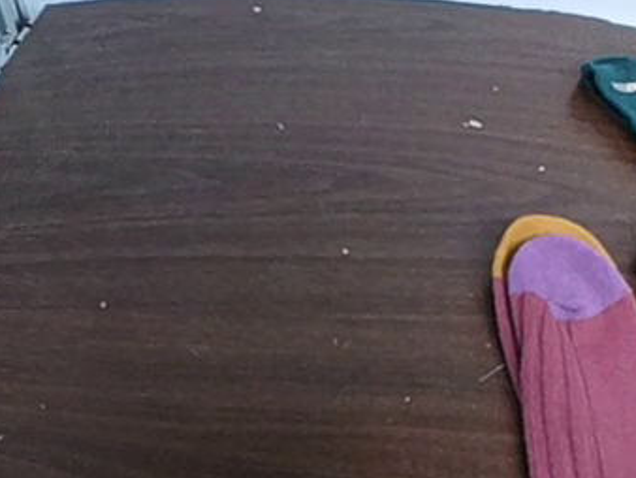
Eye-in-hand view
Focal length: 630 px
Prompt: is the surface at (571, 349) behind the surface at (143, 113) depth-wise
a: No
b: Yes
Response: a

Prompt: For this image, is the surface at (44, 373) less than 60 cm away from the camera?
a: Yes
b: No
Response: a

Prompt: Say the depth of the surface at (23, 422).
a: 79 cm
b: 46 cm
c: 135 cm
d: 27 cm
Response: d

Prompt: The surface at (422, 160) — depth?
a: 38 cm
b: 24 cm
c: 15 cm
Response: a

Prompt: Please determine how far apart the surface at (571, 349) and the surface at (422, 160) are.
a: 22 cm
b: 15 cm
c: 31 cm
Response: b

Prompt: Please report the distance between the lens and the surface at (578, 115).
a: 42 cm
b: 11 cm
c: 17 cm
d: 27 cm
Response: a

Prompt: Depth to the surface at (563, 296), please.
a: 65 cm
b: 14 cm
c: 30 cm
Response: c

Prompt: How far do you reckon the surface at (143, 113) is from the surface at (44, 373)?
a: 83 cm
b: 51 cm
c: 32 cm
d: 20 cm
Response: d

